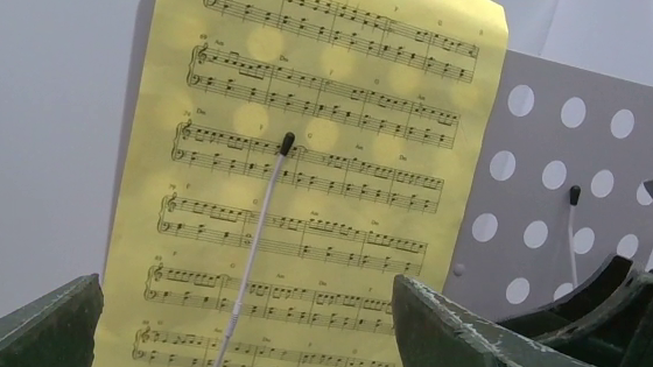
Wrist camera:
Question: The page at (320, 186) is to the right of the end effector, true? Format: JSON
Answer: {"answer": true}

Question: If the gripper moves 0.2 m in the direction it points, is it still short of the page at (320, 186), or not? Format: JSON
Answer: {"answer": false}

